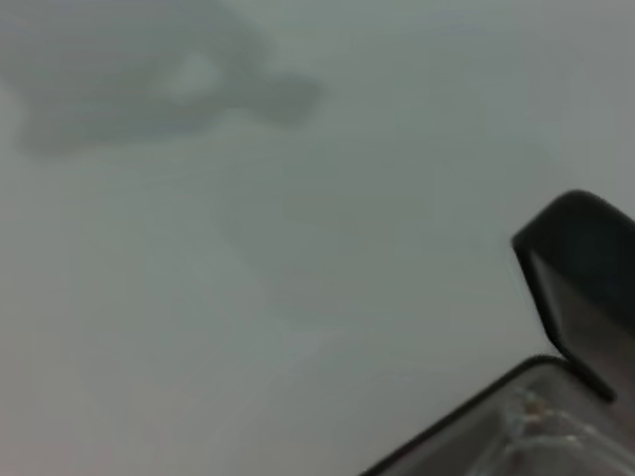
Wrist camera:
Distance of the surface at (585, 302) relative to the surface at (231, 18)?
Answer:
205mm or so.
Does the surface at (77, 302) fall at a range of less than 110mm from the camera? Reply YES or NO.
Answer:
NO
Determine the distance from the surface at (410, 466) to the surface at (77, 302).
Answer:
Around 98mm.
